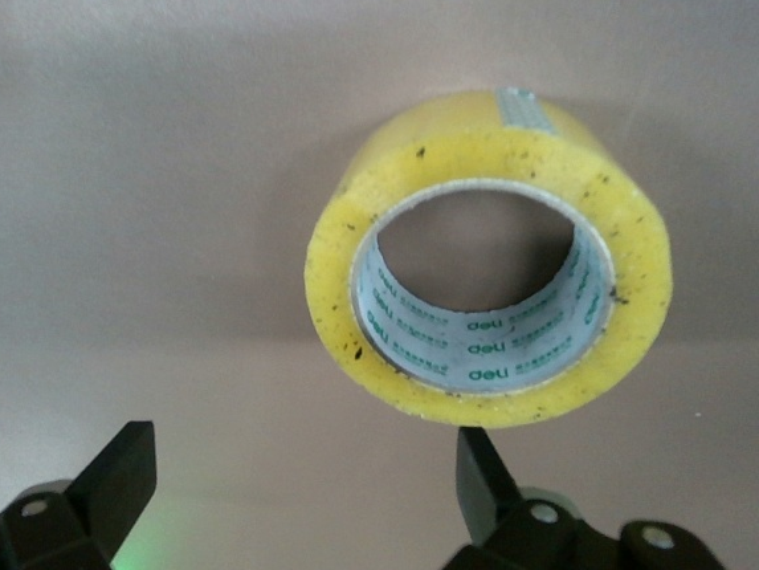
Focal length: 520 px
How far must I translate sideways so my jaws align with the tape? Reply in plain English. Around 7.8 centimetres right.
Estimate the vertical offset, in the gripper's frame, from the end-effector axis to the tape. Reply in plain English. 2.2 centimetres up relative to the gripper axis.
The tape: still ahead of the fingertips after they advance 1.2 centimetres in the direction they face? Yes
